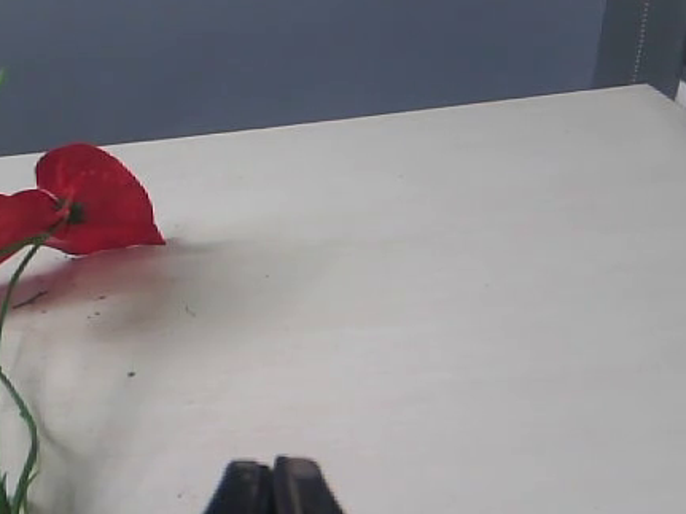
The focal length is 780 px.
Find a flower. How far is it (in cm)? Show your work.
Position in the image: (104, 204)
Edges: (91, 146), (106, 248)
Size in the image = sqrt((106 - 91)**2 + (248 - 146)**2) = 103 px
Physical size ~ 6.7 cm
Distance = focal length * physical size / size in the image = 780 * 6.7 / 103 = 50.7 cm
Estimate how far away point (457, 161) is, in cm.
59.3
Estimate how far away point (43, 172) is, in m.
0.465
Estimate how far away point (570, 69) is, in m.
0.980
